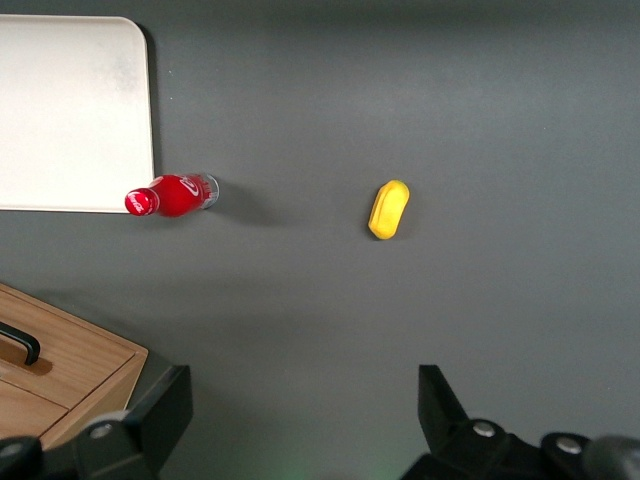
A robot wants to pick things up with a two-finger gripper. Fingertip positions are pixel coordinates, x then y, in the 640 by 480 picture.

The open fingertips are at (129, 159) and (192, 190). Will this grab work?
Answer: No

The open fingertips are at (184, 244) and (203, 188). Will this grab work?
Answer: No

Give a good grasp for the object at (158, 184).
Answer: [[145, 225], [160, 172]]

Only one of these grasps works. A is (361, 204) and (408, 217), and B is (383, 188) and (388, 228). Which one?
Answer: A

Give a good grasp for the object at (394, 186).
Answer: [[366, 201], [405, 215]]

